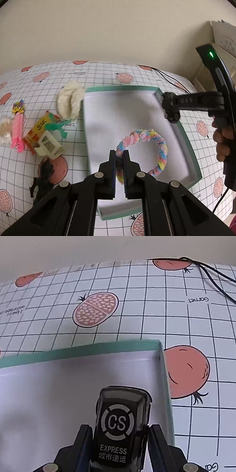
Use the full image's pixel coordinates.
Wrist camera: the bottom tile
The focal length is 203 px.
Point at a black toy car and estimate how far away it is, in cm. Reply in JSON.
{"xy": [119, 425], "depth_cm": 10.1}
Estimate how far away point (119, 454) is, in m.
0.101
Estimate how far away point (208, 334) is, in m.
0.218
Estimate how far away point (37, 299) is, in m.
0.317
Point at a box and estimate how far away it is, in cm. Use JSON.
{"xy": [75, 351], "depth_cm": 21.8}
